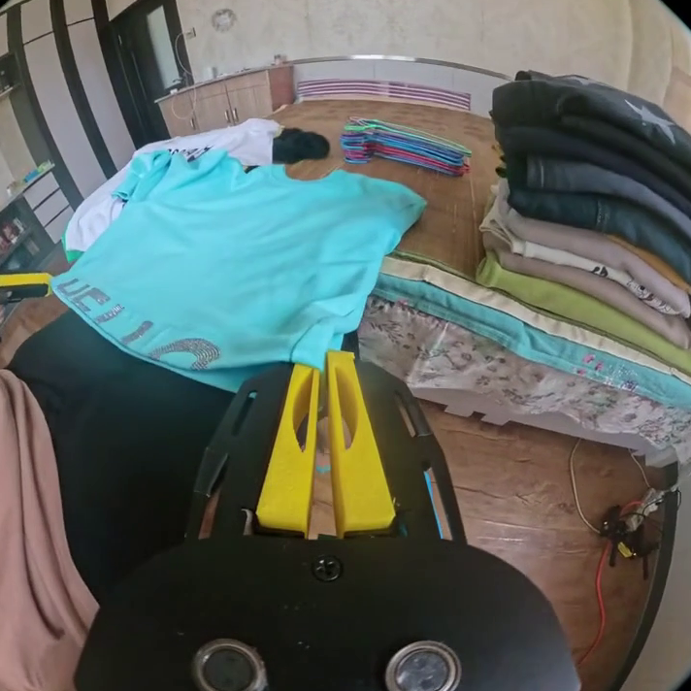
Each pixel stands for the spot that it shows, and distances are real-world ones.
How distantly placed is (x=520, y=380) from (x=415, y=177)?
24.01 inches

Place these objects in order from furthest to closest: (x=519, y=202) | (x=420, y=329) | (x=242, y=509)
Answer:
1. (x=420, y=329)
2. (x=519, y=202)
3. (x=242, y=509)

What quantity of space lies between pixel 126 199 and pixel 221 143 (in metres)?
0.352

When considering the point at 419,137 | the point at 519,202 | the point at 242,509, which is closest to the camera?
the point at 242,509

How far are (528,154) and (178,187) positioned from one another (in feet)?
2.393

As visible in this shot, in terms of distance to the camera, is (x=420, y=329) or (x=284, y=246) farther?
(x=420, y=329)

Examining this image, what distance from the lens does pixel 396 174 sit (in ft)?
2.289

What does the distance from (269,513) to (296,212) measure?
1.827ft

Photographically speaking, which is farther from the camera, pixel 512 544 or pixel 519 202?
pixel 512 544

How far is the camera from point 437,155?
0.673 m

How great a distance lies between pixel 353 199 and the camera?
51.9cm

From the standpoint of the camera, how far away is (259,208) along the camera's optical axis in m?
0.530

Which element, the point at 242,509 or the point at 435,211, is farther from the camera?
the point at 435,211

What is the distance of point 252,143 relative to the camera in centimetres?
71.1

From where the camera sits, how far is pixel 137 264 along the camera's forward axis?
15.58 inches

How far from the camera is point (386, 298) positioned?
48.2cm

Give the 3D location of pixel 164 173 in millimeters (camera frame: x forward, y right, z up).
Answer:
(560, -490, 485)

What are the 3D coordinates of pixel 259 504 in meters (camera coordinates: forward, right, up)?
(0.058, -0.021, -0.039)

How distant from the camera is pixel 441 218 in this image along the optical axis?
0.552 m

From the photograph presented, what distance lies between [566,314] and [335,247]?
43.6 centimetres

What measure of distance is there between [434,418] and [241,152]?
1.099m

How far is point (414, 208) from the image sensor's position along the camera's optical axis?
503mm

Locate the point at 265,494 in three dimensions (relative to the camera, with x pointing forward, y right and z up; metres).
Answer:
(0.060, -0.020, -0.038)
